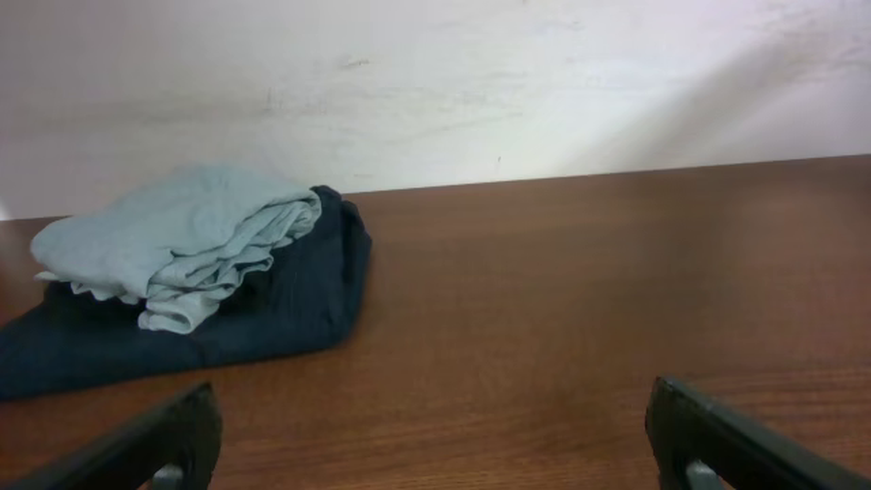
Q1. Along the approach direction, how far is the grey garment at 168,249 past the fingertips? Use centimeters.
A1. 21.5 cm

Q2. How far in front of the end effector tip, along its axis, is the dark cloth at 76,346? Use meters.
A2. 0.177 m

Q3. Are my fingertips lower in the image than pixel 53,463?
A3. no

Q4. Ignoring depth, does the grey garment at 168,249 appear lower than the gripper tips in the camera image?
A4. no

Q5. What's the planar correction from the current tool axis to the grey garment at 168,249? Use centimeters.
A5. left 19.6 cm and down 7.1 cm

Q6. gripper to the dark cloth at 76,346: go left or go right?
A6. left

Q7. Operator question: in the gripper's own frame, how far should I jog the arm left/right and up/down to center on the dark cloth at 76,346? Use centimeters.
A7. left 25.6 cm and down 12.9 cm

